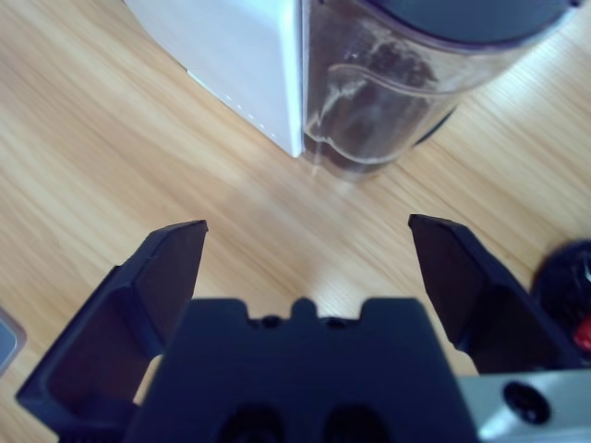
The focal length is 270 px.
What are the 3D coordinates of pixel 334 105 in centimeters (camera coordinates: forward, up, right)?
(13.5, 6.3, 1.6)

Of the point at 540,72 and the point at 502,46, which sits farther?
the point at 540,72

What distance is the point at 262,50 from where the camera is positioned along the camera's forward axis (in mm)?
120

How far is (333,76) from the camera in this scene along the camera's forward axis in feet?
0.37

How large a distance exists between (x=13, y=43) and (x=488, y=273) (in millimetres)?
421

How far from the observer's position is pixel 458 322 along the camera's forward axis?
0.09 meters

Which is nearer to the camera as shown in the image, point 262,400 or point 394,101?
point 262,400

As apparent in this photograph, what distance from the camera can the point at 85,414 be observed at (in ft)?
0.18

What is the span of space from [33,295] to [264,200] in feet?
0.72

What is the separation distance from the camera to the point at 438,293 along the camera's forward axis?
9.9 centimetres

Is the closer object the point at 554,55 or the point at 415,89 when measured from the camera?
the point at 415,89

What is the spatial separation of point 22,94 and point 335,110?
0.999ft

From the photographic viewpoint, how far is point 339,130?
0.15 metres

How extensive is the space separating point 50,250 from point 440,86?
0.31m

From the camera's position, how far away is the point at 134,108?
243 mm

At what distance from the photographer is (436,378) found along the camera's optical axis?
0.04m

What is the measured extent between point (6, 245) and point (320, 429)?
1.099ft

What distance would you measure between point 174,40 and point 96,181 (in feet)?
0.45

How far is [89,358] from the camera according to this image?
0.06m

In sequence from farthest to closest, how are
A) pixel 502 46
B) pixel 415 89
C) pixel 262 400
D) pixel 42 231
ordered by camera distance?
pixel 42 231 > pixel 415 89 > pixel 502 46 > pixel 262 400

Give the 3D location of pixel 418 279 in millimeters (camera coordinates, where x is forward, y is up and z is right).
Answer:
(238, -39, 101)

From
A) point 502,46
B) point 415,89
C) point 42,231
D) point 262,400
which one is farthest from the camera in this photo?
point 42,231

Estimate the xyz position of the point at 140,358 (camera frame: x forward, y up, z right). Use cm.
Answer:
(8.1, -3.7, -4.8)
